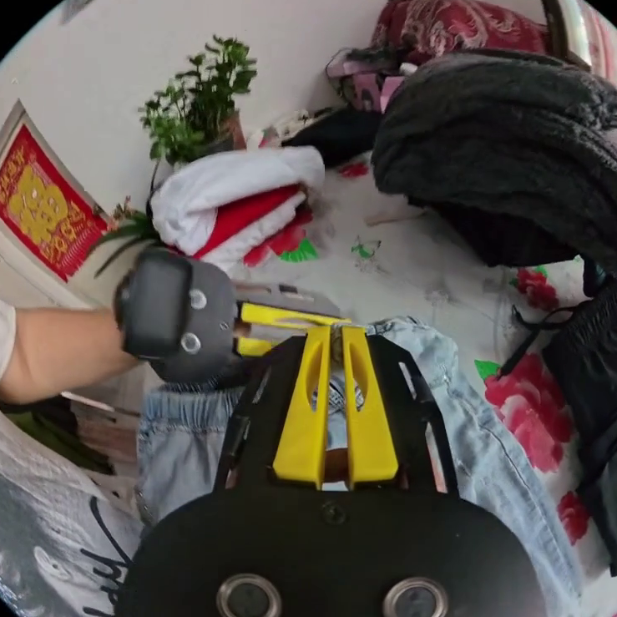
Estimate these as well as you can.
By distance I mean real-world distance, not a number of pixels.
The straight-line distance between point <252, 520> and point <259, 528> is 0.1 inches.
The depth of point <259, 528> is 1.5 inches.
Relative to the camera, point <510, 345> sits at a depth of 13.2 inches.
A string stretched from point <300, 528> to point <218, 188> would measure 26.0 inches.
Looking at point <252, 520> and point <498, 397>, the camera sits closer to point <252, 520>.
